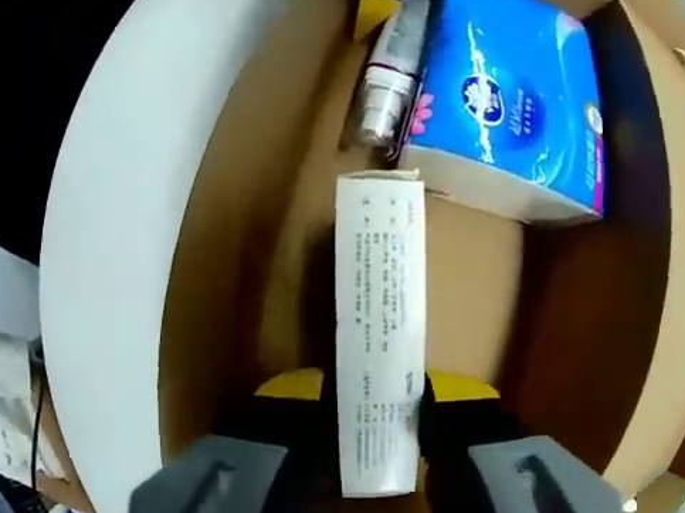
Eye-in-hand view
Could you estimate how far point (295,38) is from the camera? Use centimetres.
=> 9.0
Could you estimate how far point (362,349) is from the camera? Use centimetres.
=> 8.6
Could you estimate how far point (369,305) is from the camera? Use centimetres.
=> 8.6
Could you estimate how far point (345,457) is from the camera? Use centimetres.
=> 8.2
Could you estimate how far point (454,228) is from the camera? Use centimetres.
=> 15.2
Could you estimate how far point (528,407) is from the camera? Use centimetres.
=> 12.2
